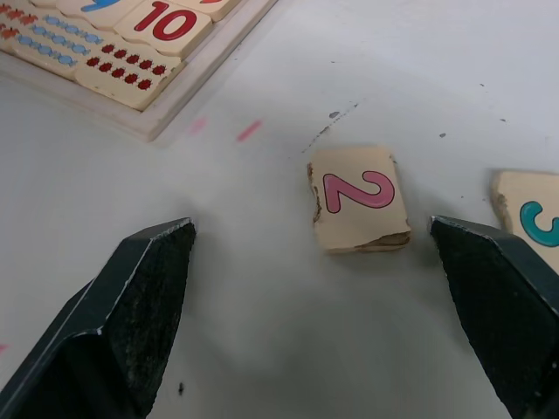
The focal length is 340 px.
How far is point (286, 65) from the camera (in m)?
0.14
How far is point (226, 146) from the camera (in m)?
0.12
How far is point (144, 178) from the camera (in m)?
0.11
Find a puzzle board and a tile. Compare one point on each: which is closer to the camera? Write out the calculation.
Puzzle board: at (128, 60), depth ≈ 13.4 cm
Tile: at (360, 216), depth ≈ 10.1 cm
Depths: 10.1 < 13.4
Answer: tile
